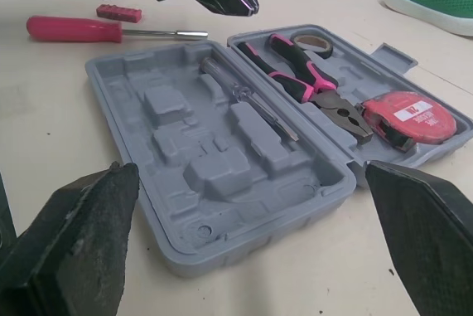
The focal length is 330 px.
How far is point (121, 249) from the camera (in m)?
0.081
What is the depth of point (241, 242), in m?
0.160
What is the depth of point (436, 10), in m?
0.443
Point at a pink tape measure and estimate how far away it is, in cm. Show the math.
Position in the image: (405, 118)
Edges: (372, 127), (447, 110)
Span in pixels = √((447 − 372)² + (127 − 110)²) = 77 px
Real span ≈ 6.1 cm
Distance = focal length × real span / span in pixels = 330 × 6.1 / 77 = 26.1 cm
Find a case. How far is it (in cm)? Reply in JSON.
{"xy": [229, 186], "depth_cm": 19.1}
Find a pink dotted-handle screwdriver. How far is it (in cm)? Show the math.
Position in the image: (44, 28)
Edges: (26, 27), (206, 38)
Span in pixels = √((206 − 26)² + (38 − 27)²) = 180 px
Real span ≈ 17.5 cm
Distance = focal length × real span / span in pixels = 330 × 17.5 / 180 = 32.1 cm
